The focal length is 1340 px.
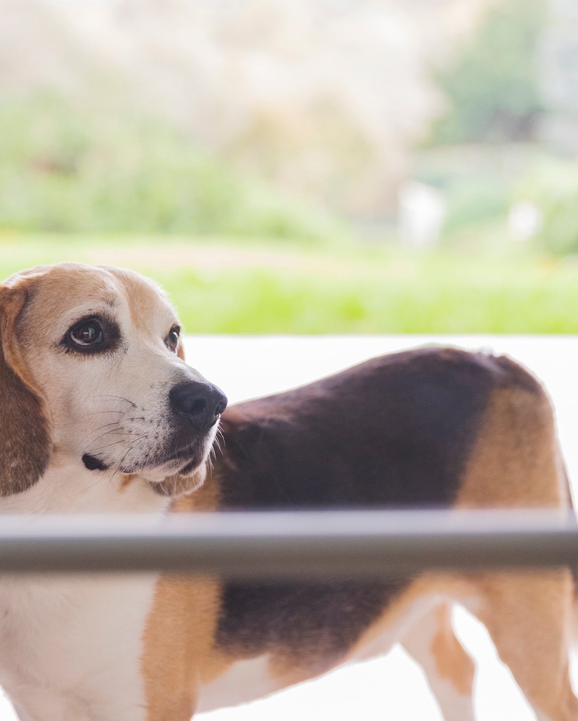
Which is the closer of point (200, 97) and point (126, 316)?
point (126, 316)

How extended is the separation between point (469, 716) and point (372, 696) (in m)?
0.47

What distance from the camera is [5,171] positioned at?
24.3ft

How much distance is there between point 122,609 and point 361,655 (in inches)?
15.7

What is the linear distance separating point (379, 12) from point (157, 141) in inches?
62.1

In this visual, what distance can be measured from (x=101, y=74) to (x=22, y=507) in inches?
274

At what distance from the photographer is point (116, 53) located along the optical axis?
26.4 feet

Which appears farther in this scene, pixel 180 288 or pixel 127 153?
pixel 127 153

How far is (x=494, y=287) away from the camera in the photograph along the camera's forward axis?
21.8 feet

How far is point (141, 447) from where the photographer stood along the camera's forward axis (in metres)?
1.27

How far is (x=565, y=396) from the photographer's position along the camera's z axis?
14.4 ft

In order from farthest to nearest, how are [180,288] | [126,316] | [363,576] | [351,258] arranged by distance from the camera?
[351,258] > [180,288] > [363,576] > [126,316]

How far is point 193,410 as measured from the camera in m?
1.26

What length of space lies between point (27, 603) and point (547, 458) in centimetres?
69

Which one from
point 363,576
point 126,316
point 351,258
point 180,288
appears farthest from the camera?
point 351,258

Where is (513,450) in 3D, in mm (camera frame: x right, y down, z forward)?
(275, 111, 1649)

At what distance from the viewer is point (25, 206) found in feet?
23.9

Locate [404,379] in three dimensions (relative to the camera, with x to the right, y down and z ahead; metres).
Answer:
(0.14, 0.02, 1.65)

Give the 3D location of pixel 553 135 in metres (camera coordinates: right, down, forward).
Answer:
(1.59, -1.35, 8.17)

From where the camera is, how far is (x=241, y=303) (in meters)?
6.10

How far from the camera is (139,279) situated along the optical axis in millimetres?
1358

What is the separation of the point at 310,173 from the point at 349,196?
0.88 feet

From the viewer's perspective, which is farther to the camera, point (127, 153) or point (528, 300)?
point (127, 153)
